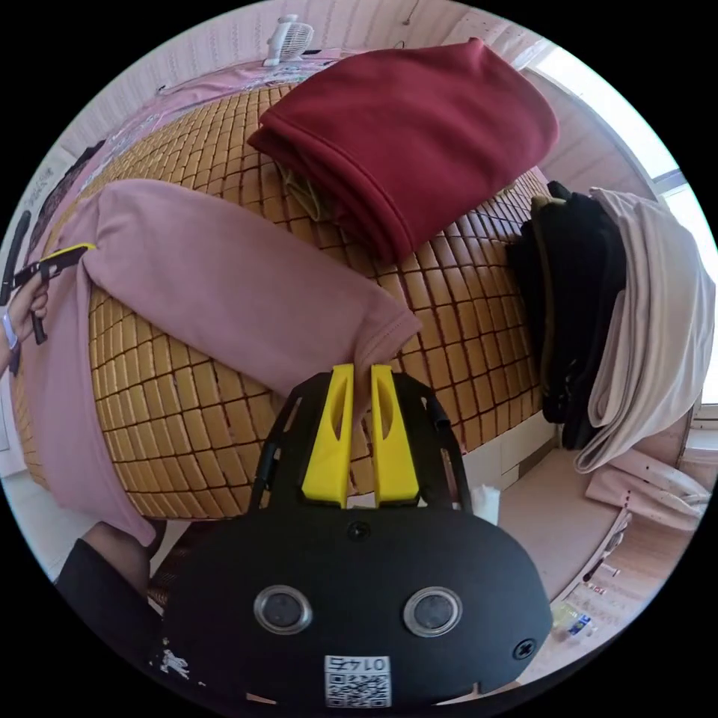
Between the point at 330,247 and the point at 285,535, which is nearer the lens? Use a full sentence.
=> The point at 285,535 and the point at 330,247 differ in depth, and the closer of them is the point at 285,535.
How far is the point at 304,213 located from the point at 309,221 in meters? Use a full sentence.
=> The distance from the point at 304,213 to the point at 309,221 is 0.012 m.
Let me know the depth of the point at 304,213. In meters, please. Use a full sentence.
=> In camera coordinates, the point at 304,213 has a depth of 0.173 m.
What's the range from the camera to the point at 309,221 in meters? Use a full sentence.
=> The z-distance from the camera to the point at 309,221 is 0.174 m.
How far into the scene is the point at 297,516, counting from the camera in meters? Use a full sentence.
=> From the lens, the point at 297,516 is about 0.046 m away.
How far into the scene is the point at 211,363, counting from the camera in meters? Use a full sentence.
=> The distance from the camera to the point at 211,363 comes out to 0.157 m.
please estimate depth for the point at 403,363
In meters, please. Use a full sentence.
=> Seen from the camera, the point at 403,363 lies at a depth of 0.191 m.
